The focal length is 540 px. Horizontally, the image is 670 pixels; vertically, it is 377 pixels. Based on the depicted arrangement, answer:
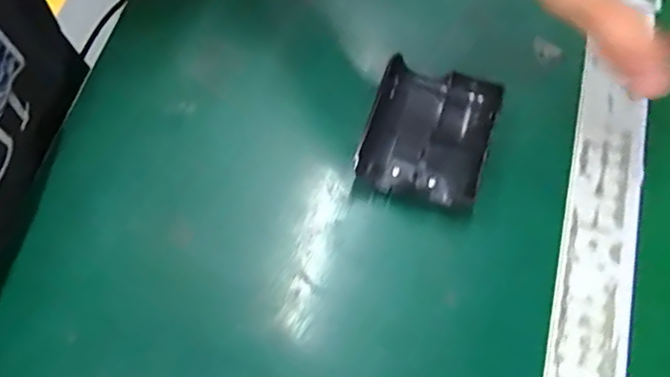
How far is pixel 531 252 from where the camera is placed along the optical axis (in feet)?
0.998

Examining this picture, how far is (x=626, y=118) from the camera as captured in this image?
0.331m

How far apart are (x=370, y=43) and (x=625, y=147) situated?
0.172 meters

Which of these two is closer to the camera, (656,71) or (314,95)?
(656,71)

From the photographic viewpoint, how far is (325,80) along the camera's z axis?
1.221 feet

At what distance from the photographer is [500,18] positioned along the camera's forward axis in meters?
0.359

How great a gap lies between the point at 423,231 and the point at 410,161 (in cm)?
4.6

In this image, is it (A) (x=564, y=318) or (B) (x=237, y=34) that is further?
(B) (x=237, y=34)

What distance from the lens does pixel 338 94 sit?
37.1 cm

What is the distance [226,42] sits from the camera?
0.371m

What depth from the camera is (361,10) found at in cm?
36.5

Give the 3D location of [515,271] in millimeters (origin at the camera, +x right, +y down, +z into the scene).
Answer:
(101, 47, 306)

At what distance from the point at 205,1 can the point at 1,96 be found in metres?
0.161

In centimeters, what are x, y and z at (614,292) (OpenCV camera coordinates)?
(15.2, 5.7, 29.8)

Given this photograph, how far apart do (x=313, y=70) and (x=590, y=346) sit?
0.238 meters

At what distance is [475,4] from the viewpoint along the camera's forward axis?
357mm

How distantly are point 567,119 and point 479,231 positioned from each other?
0.093 m

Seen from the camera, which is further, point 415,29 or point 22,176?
point 415,29

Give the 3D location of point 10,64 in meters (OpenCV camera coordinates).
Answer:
(-0.150, -0.058, 0.246)

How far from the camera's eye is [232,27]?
0.369 metres

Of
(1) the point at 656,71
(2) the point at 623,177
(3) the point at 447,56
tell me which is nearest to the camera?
(1) the point at 656,71

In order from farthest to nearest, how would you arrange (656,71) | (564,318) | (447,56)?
(447,56) → (564,318) → (656,71)

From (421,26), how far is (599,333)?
0.215 meters
